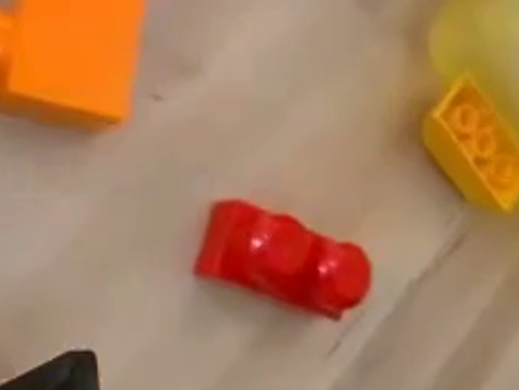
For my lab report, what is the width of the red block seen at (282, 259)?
roughly 3.2 centimeters
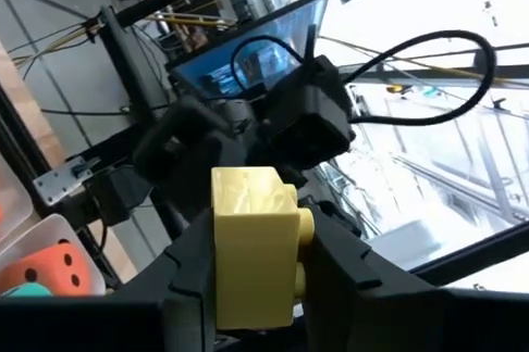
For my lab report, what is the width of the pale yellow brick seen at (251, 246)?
roughly 1.9 centimeters
